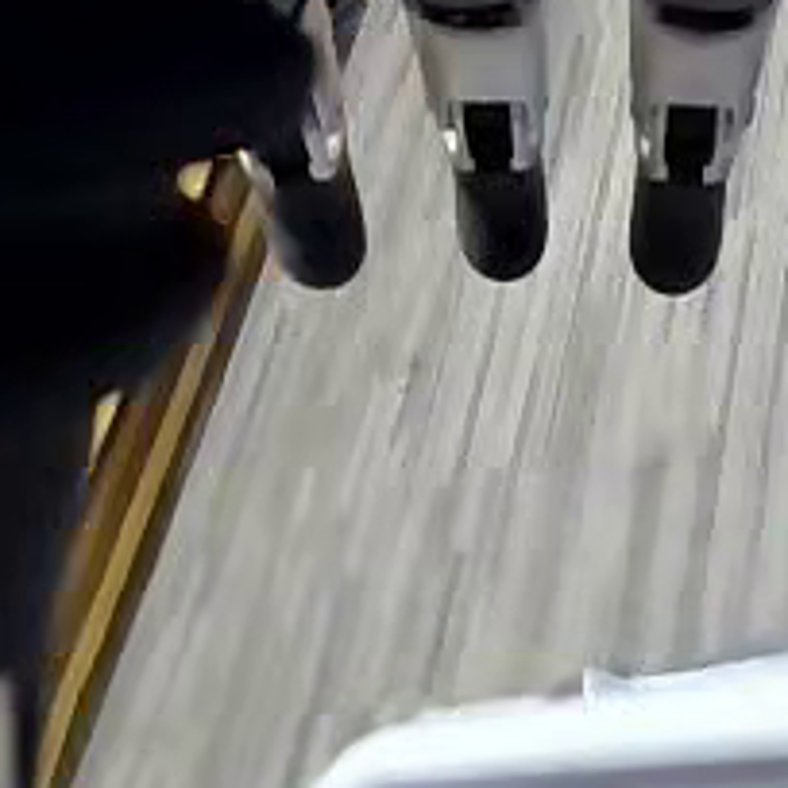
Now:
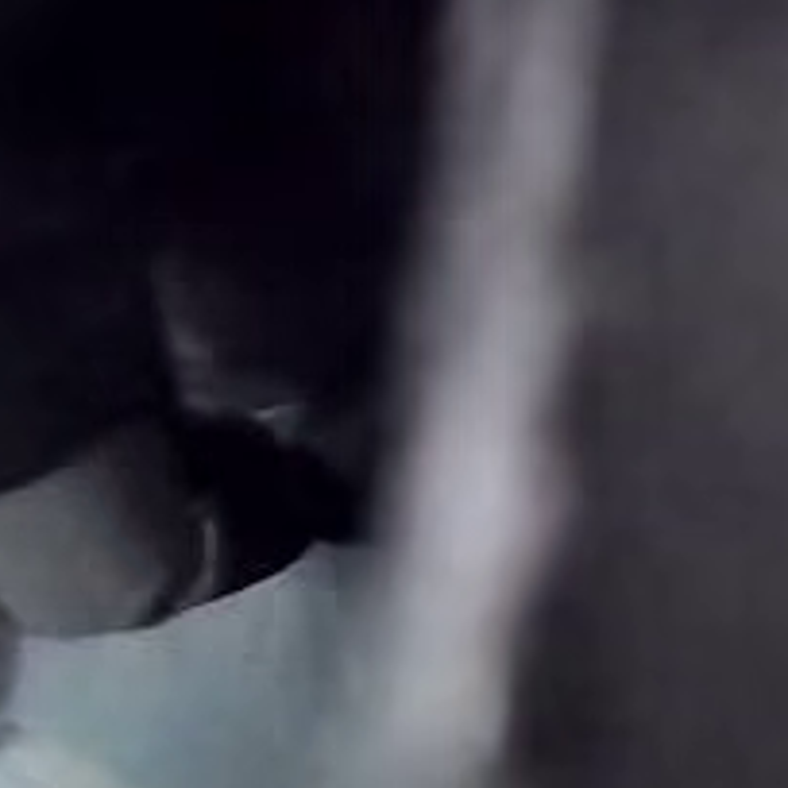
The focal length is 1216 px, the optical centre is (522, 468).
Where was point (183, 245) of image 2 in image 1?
moved
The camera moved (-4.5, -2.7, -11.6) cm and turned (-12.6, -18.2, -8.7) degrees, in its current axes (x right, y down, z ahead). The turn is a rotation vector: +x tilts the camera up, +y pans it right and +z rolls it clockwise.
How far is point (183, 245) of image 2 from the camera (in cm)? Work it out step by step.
Same point in image 1: it moved, so can't triangulate
Estimated depth ≈ 6.6 cm
